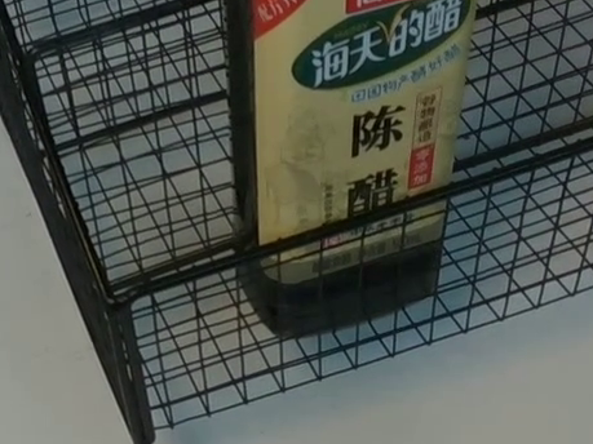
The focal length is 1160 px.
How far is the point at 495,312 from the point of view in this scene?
46.5 cm

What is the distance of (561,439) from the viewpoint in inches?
16.76

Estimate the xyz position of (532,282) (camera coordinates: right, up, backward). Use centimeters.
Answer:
(9.1, -2.4, -47.5)

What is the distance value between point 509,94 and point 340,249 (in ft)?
0.66

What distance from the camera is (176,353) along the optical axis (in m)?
0.45

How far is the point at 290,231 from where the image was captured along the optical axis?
0.37 meters

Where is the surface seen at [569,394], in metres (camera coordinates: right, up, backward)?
(0.097, -0.063, -0.440)

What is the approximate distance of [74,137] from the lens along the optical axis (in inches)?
20.80

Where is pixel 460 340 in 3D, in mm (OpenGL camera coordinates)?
(61, -45, -456)

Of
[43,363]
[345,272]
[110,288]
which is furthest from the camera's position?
[43,363]

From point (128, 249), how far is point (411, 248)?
0.464 feet

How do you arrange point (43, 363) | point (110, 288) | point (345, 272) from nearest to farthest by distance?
point (110, 288), point (345, 272), point (43, 363)

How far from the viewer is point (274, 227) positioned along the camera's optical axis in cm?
36.6

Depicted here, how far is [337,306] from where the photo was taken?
0.40m

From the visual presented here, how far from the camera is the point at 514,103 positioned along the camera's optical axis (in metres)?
0.55

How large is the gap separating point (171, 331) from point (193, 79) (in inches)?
5.73

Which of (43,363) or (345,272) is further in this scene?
(43,363)

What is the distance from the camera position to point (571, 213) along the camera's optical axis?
0.50 m

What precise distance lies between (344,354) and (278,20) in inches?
6.94

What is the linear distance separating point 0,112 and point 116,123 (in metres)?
0.06

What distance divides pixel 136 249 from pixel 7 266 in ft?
0.18

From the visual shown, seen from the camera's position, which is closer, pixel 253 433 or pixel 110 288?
pixel 110 288
